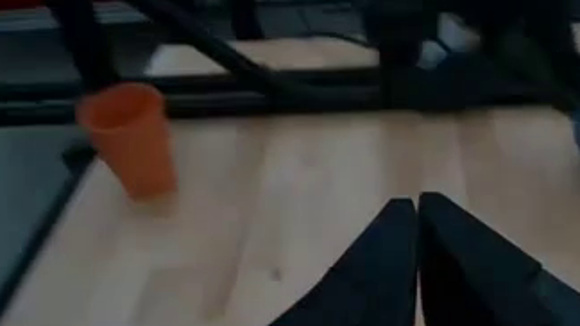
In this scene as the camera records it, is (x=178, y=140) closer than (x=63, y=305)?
No

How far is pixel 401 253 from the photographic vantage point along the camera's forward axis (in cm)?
7.8

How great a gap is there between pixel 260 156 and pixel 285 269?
0.17 meters

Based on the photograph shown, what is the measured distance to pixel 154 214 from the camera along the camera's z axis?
0.63 meters

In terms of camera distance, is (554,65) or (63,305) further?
(63,305)

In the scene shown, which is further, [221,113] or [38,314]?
[221,113]

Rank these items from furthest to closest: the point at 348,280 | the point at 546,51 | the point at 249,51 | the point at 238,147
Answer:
the point at 249,51
the point at 238,147
the point at 546,51
the point at 348,280

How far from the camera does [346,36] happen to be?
0.84 metres

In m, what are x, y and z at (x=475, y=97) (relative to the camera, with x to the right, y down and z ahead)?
(0.222, -0.078, 0.672)

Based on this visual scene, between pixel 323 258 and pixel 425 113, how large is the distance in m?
0.24

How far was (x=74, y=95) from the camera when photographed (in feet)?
2.65

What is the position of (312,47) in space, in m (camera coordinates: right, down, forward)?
(0.034, -0.168, 0.834)

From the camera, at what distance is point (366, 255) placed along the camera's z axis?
7.8 cm

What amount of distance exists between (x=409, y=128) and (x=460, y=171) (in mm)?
93

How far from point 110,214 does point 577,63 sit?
48.4 centimetres

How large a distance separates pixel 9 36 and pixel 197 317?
272.9 centimetres

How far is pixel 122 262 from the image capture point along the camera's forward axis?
587mm

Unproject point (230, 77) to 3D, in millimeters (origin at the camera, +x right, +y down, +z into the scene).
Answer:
(-78, -114, 782)

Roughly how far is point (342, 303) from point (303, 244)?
0.50 metres

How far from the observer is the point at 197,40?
2.231 ft

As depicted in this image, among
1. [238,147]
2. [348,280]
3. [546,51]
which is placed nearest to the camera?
[348,280]

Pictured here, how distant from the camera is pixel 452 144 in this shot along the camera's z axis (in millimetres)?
641

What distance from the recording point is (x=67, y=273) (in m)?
0.59
